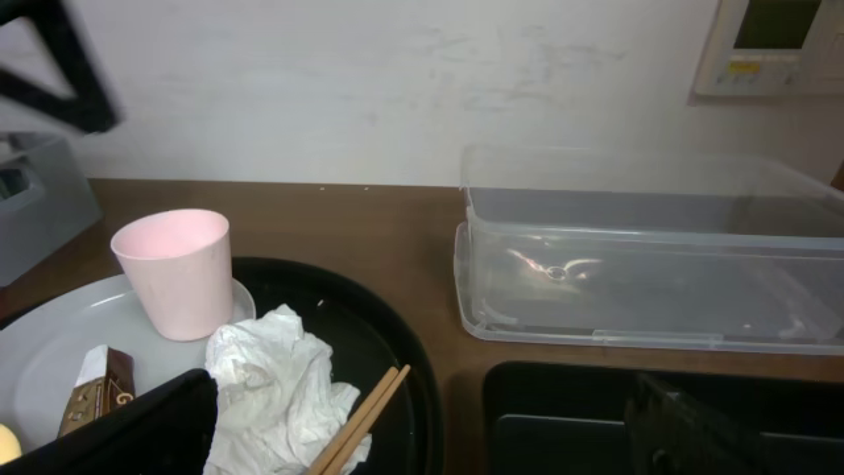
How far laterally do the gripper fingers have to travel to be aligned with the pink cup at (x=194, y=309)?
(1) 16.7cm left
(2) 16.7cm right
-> 1
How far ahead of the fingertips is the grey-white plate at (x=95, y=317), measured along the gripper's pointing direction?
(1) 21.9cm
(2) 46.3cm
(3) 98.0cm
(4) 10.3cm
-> 1
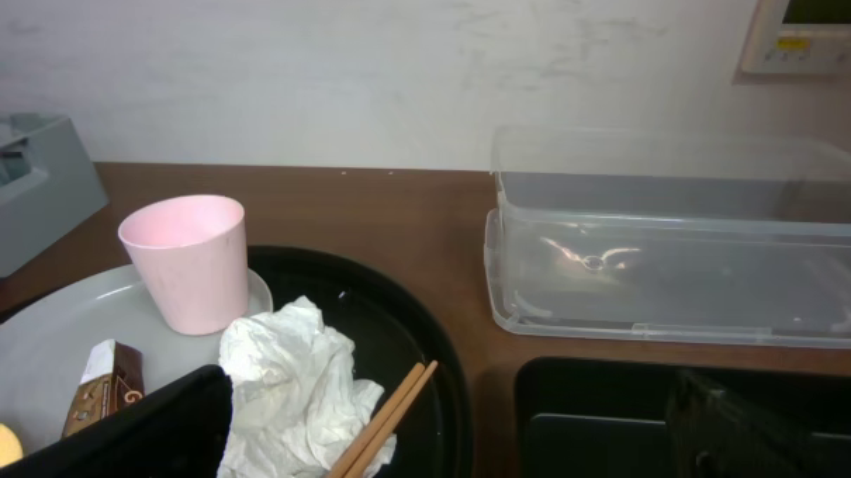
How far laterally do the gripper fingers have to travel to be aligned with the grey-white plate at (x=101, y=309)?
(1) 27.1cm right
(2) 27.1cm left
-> 2
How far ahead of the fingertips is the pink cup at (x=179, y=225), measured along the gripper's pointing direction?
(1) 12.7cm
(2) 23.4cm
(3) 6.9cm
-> 2
